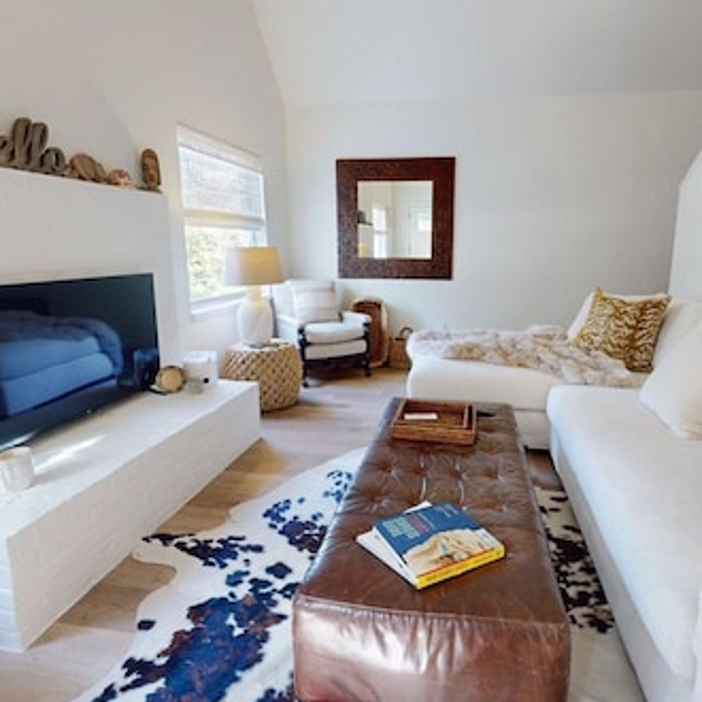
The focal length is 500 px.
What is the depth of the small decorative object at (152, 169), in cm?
274.1
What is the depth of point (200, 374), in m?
2.605
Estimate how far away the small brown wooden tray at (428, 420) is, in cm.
188.2
